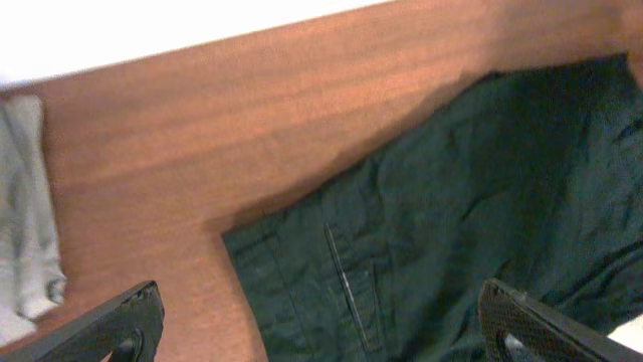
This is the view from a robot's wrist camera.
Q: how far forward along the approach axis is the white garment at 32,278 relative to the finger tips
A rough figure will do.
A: About 0.18 meters
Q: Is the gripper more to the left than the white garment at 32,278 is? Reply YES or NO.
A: NO
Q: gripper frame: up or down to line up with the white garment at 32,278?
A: Down
